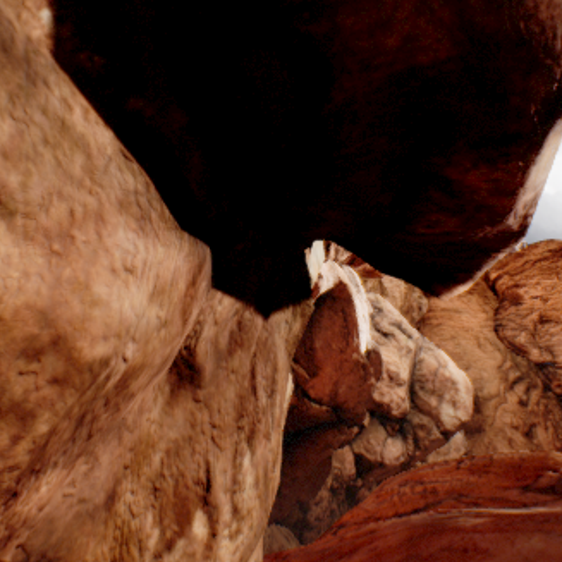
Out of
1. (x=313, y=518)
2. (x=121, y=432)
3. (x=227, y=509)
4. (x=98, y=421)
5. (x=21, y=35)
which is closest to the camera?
(x=21, y=35)

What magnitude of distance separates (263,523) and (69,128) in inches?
165

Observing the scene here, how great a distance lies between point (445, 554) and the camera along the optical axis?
5690 mm

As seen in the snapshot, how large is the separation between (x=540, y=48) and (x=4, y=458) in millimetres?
3281

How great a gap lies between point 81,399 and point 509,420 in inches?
1676

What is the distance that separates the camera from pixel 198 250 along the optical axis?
3.24 m

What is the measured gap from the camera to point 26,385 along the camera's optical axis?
1988mm

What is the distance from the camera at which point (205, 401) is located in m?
4.50

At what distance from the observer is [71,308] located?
2122 millimetres

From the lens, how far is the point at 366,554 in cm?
655

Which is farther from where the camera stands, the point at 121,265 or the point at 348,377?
the point at 348,377

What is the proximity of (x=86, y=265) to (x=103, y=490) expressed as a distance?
1646 millimetres

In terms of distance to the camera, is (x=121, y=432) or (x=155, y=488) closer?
(x=121, y=432)

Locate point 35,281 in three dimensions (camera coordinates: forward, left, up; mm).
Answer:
(1954, 881, 11)

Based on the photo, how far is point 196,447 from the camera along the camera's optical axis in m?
4.38

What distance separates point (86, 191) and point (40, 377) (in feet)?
2.35

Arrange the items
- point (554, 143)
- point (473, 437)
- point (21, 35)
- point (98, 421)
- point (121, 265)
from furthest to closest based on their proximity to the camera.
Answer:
point (473, 437)
point (554, 143)
point (98, 421)
point (121, 265)
point (21, 35)

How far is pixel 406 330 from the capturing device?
117 feet

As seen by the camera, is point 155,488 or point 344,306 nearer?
point 155,488

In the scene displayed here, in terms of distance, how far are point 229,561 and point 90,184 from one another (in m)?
3.78

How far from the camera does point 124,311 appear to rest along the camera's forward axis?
2429mm

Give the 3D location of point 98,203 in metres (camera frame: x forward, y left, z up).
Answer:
(2.22, 0.76, 0.33)

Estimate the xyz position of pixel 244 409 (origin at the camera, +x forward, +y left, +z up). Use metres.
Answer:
(4.95, 0.32, -1.06)
